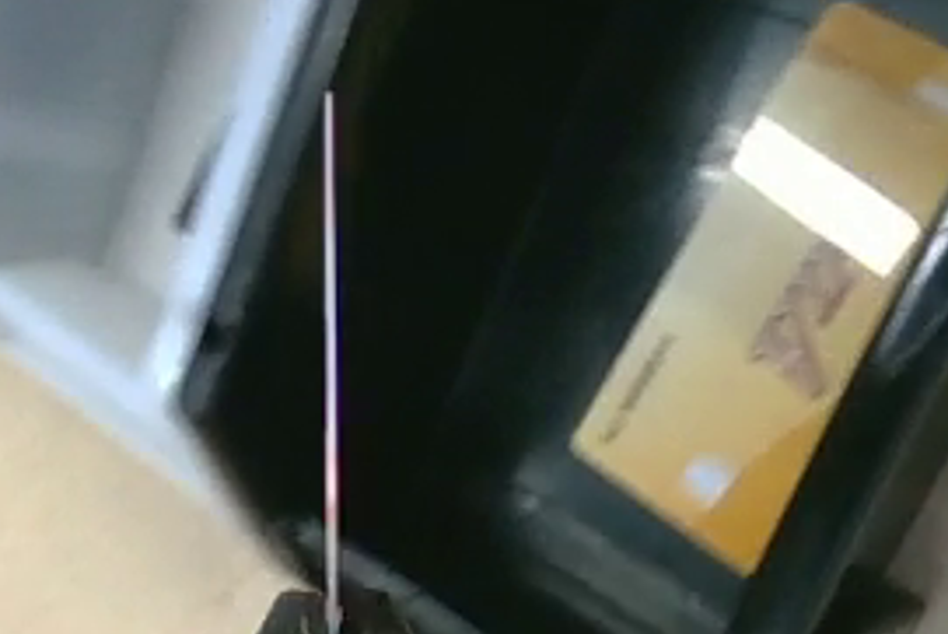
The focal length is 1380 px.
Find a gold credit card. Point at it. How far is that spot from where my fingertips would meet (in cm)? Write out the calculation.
Where the fingertips would meet: at (334, 616), depth: about 15.0 cm
Gold credit card: at (708, 418), depth: about 26.5 cm
Ahead = object depth - fingertip depth = 26.5 - 15.0 = 11.5 cm
Right of the fingertips: about 7.1 cm
Down from the fingertips: about -2.6 cm
Distance = sqrt(ahead^2 + right^2 + down^2) = sqrt(11.5^2 + 7.1^2 + (-2.6)^2) = 13.8 cm
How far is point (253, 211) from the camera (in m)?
0.244
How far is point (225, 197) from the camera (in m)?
0.248
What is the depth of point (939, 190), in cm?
23.7
